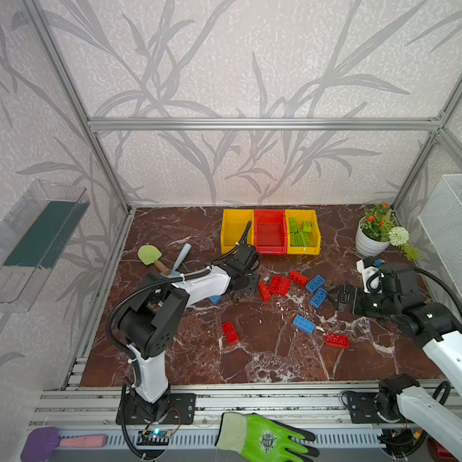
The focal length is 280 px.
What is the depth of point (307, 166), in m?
1.124
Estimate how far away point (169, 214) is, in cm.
120.7
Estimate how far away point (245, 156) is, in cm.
108.4
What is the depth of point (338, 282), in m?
0.993
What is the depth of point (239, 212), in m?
1.111
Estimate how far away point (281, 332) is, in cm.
88.5
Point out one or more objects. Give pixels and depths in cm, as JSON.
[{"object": "blue lego", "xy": [303, 324], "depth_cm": 88.6}, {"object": "red lego", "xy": [279, 285], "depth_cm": 96.8}, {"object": "red lego", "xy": [228, 328], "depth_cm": 87.3}, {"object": "red lego", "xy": [296, 276], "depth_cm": 98.6}, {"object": "green toy spade", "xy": [148, 254], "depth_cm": 107.2}, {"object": "blue lego", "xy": [318, 299], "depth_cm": 93.4}]
